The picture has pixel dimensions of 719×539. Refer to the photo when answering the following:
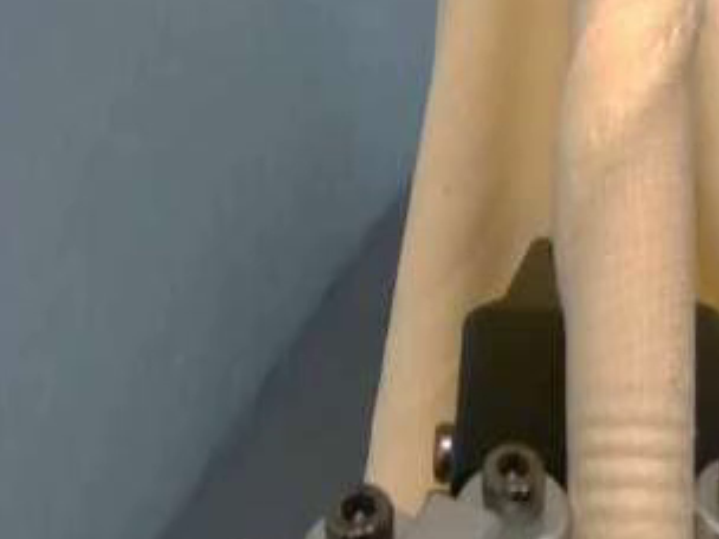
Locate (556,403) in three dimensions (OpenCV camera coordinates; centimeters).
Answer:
(2.7, 1.4, 10.3)

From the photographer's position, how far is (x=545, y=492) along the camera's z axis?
3.64 inches

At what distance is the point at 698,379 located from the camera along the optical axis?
104 millimetres

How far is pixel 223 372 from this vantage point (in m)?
0.649

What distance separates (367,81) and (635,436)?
0.688 m

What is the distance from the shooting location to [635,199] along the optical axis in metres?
0.099

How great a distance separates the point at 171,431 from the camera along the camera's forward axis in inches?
24.11

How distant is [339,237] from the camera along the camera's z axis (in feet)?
2.467

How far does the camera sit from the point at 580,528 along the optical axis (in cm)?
9.3

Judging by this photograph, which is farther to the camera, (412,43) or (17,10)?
(412,43)

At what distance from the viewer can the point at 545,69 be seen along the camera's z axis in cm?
14.6

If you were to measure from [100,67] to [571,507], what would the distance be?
0.510 metres

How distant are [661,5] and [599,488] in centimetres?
5.1

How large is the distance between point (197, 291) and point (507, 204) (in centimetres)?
49.5

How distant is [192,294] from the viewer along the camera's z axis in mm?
619

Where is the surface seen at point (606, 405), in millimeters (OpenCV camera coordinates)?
(32, 13, 95)

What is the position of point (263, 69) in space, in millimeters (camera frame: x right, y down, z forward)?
(-75, -123, 659)

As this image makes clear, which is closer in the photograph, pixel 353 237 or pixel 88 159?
pixel 88 159

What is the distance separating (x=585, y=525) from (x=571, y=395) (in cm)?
1.4

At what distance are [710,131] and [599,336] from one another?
5.8 centimetres

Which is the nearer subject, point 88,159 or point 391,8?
point 88,159
